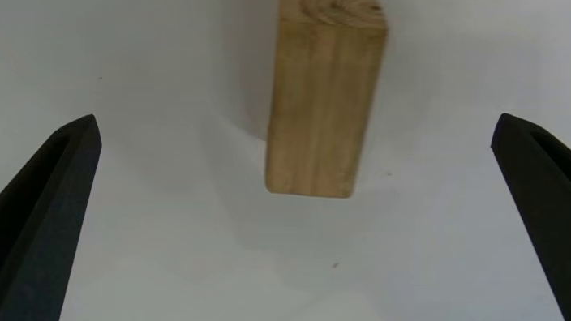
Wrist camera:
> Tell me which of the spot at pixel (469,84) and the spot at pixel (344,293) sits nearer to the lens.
The spot at pixel (469,84)
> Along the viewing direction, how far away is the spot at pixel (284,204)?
21.5 centimetres
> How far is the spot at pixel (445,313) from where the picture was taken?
26.1 centimetres
